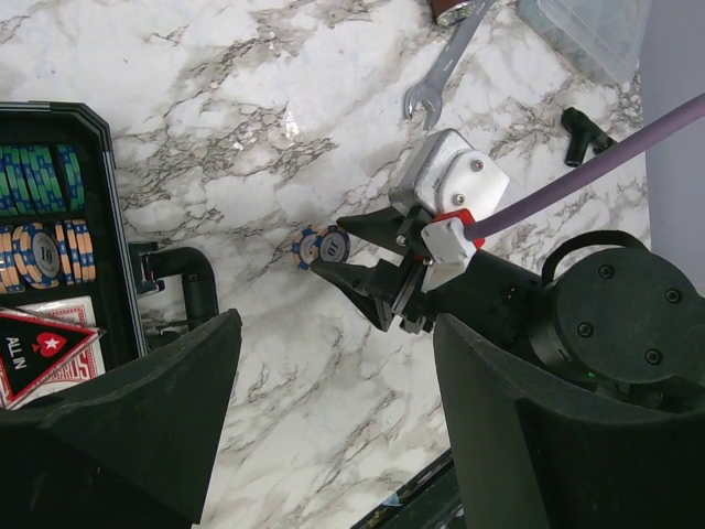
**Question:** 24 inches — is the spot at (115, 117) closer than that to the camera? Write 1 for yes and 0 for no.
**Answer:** 1

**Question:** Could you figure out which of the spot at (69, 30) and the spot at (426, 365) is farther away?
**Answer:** spot at (426, 365)

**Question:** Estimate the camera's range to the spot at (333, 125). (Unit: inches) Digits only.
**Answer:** 15

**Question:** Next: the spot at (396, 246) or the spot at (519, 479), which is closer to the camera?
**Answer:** spot at (519, 479)

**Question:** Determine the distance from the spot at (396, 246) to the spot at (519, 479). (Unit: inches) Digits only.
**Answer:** 10

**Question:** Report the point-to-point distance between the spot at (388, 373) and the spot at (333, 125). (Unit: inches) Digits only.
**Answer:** 10

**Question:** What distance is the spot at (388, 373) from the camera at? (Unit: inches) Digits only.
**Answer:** 18

